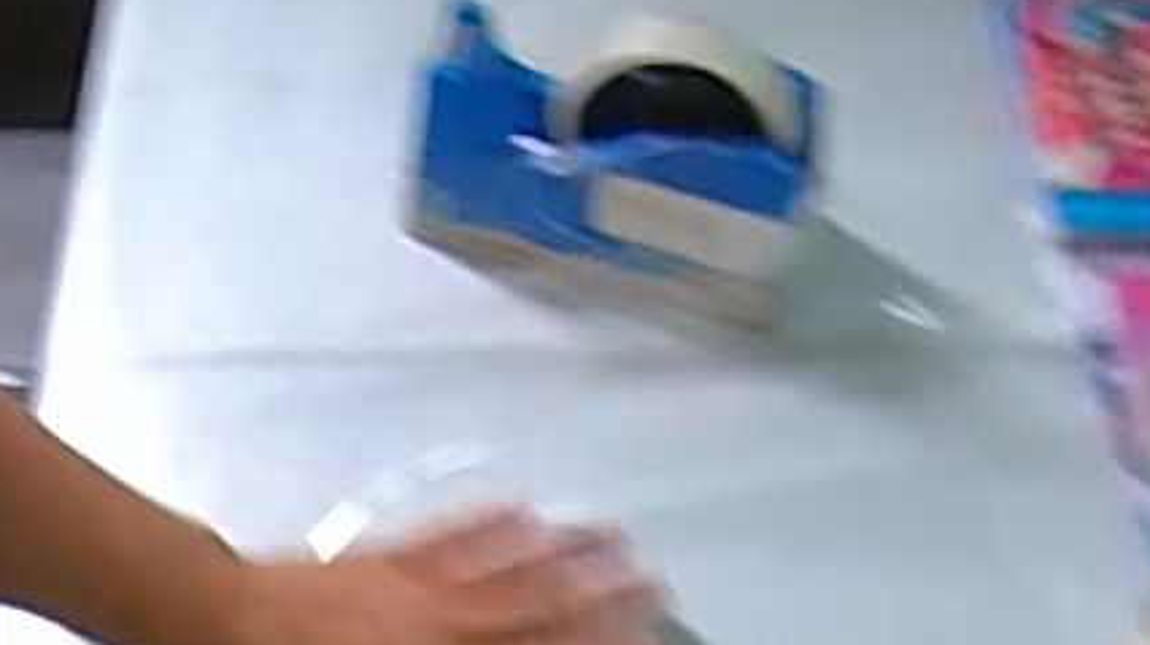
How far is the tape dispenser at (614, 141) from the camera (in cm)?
60.3
